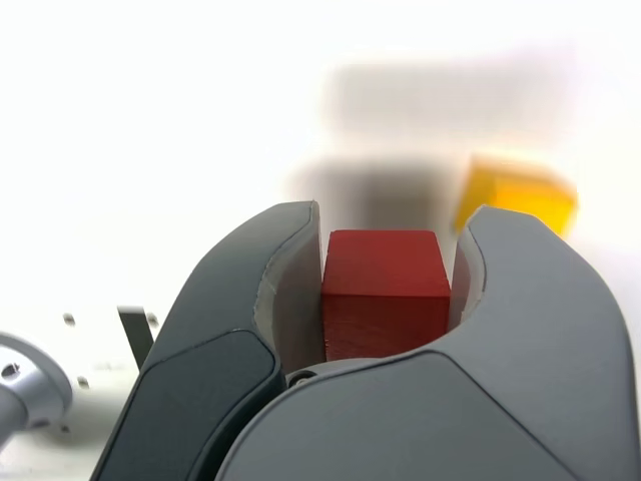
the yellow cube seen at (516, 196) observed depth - 21.8 centimetres
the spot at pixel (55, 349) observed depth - 30.1 centimetres
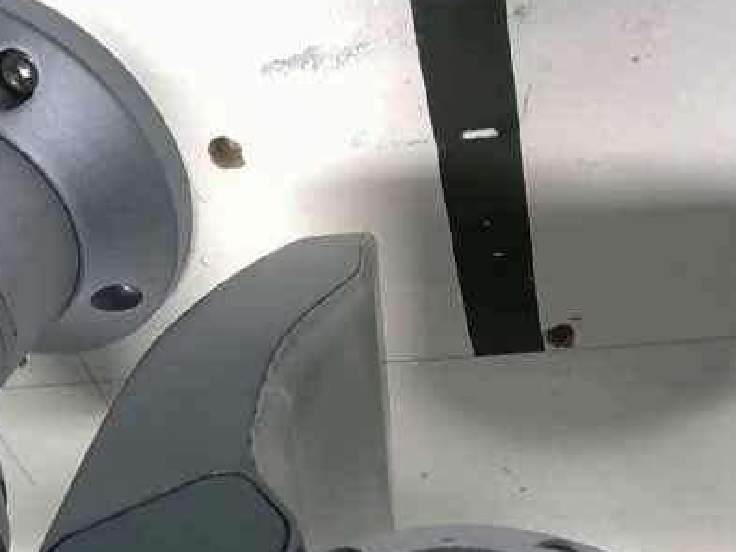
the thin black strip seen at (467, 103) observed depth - 16.8 centimetres
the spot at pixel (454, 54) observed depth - 16.2 centimetres
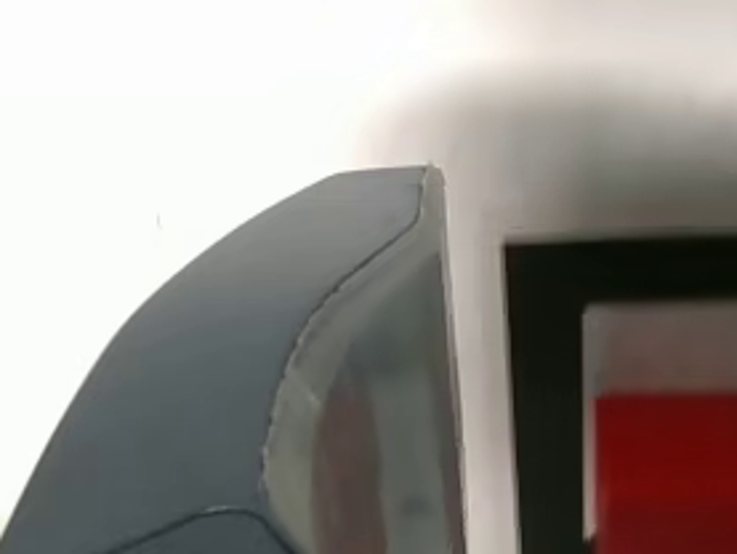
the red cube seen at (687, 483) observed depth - 21.8 centimetres
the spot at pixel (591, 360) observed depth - 24.4 centimetres
